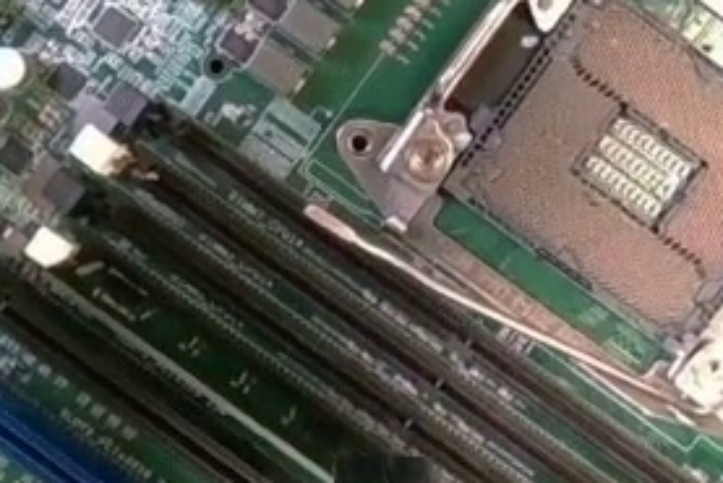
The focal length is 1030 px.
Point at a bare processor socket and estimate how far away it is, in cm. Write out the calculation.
Location: (635, 160)
Endpoints: (566, 267), (715, 62)
Size in pixels = sqrt((715 - 566)^2 + (267 - 62)^2) = 253 px
Physical size ≈ 4.9 cm
Distance from the camera = focal length * physical size / size in pixels = 1030 * 4.9 / 253 = 19.9 cm
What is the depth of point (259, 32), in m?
0.205
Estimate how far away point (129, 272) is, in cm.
20.2
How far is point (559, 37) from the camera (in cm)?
19.9
